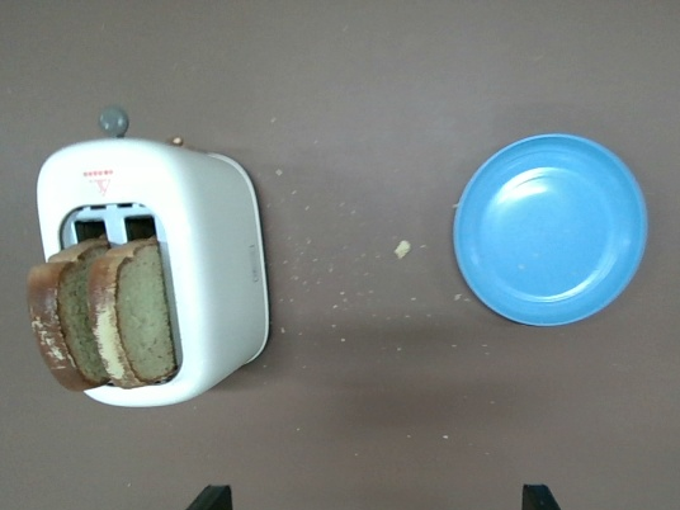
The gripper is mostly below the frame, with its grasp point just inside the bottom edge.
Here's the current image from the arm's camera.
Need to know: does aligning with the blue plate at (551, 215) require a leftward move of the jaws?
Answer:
no
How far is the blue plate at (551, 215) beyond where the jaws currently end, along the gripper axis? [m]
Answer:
0.375 metres along the approach axis.
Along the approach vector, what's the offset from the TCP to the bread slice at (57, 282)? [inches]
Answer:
6.9 inches more.
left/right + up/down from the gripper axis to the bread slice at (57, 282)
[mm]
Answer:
Move the gripper 231 millimetres left and 66 millimetres up.
